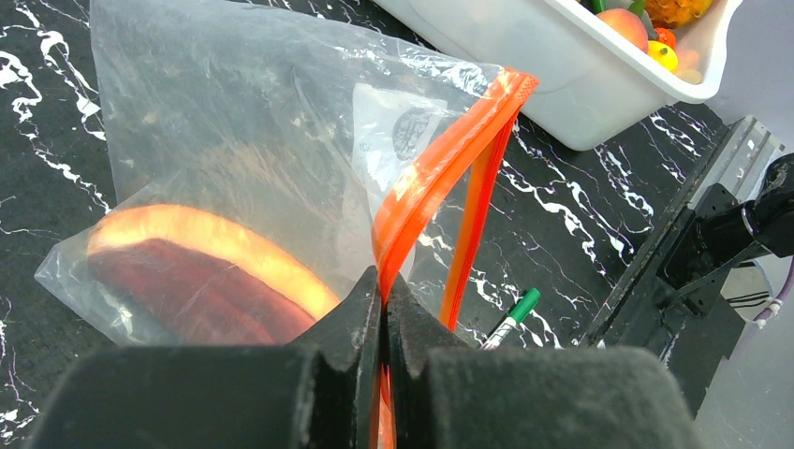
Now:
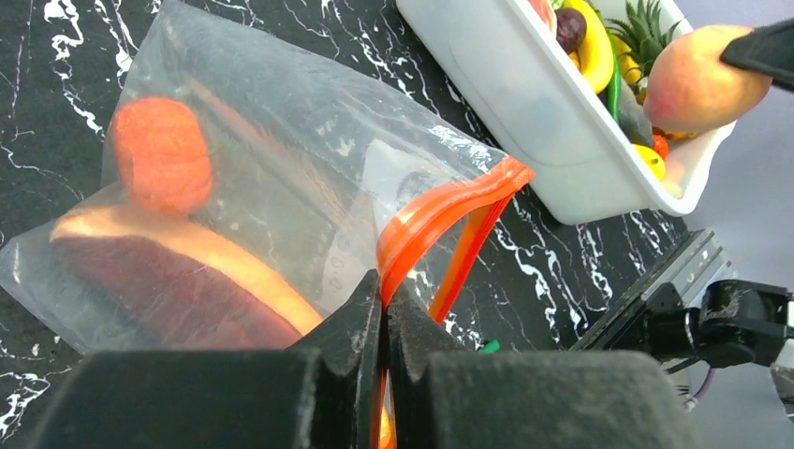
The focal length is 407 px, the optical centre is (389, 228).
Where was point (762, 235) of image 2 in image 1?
out of view
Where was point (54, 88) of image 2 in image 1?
[25, 149]
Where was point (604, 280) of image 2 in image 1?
[640, 198]
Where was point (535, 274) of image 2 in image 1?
[561, 210]
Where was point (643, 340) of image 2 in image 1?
[701, 251]
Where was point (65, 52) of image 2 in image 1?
[27, 113]
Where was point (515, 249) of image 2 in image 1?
[533, 190]
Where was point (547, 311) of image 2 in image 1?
[584, 246]
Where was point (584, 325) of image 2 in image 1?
[630, 250]
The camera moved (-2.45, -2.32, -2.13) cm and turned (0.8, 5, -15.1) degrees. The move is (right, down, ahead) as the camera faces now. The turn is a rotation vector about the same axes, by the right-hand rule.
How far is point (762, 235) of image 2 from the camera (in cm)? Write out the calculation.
In image 1: out of view, so can't triangulate
Depth ≈ 64.7 cm
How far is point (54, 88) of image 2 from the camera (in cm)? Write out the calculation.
In image 1: (25, 149)
Lens distortion: small
With the camera's turn undone = (25, 149) rotated by (-0.8, -5, 15.1) degrees = (-6, 44)
Parallax in x = -6 − 54 = -60 px
Pixels from centre = -6 − 389 = -395 px
Depth = (focal length × move right − pixels from centre × move ahead) / parallax = (407 × (-2.45) − (-395) × (-2.13)) / (-60) = (-997.15 − 841.35) / (-60) = -1838.5 / (-60) = 30.6 cm
